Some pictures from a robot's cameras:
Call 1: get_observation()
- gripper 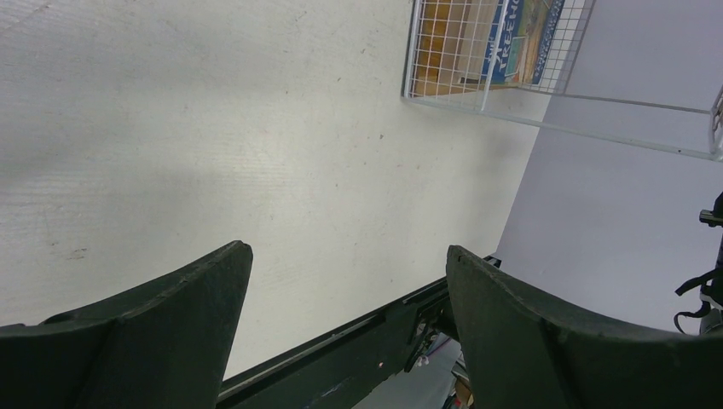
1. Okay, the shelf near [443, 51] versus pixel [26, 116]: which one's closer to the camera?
Pixel [26, 116].
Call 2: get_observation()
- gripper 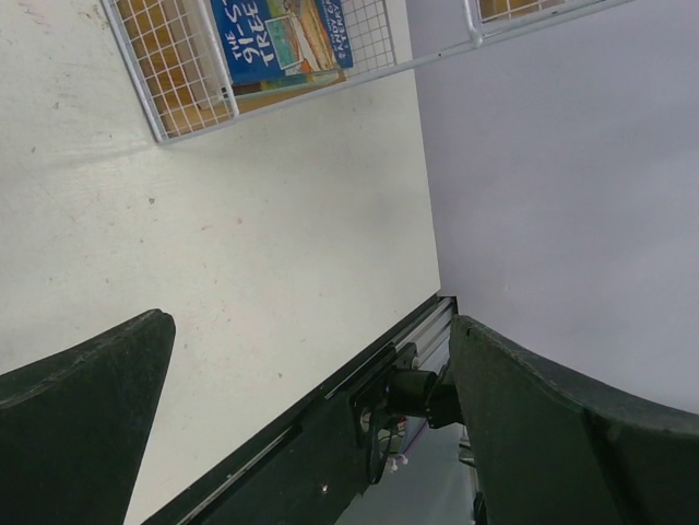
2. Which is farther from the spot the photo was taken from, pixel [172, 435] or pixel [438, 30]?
Pixel [438, 30].
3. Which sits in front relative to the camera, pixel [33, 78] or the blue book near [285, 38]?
Pixel [33, 78].
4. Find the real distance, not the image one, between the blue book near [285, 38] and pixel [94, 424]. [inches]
14.6 inches.
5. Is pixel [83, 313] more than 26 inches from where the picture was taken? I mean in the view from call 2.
No.
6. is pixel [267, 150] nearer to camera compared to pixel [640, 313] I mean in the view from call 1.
Yes.
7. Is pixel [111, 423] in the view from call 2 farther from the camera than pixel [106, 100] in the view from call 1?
No.
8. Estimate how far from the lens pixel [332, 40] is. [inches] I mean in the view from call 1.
10.7 inches.
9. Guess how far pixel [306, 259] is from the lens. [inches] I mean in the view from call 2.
20.0 inches.
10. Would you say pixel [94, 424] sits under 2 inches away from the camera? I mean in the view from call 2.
No.
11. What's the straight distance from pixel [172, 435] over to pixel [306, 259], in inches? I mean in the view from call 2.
8.9 inches.
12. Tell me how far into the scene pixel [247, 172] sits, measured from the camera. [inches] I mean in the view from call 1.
10.1 inches.
